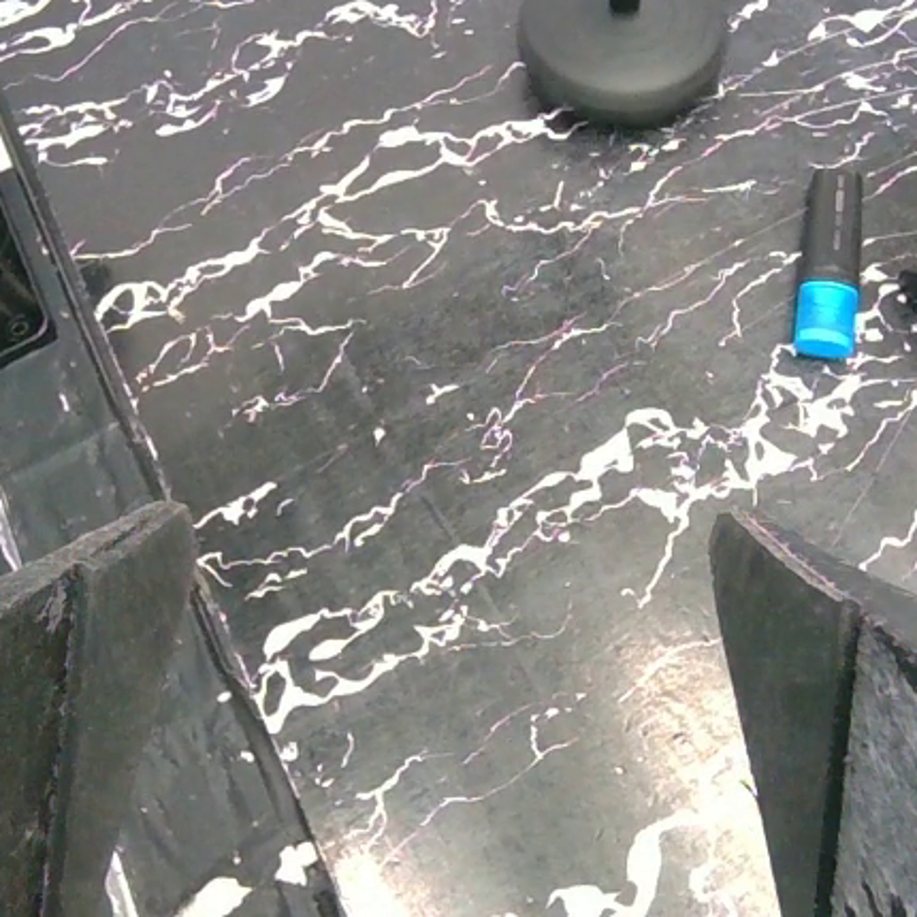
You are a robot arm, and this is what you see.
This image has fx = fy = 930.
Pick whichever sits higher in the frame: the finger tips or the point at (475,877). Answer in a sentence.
The finger tips are higher in the frame.
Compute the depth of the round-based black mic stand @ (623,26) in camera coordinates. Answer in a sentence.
The round-based black mic stand @ (623,26) sits about 483 mm away.
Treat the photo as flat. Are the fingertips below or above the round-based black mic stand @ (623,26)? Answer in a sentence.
In the photo, the fingertips are below the round-based black mic stand @ (623,26).
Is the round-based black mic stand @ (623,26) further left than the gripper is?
No
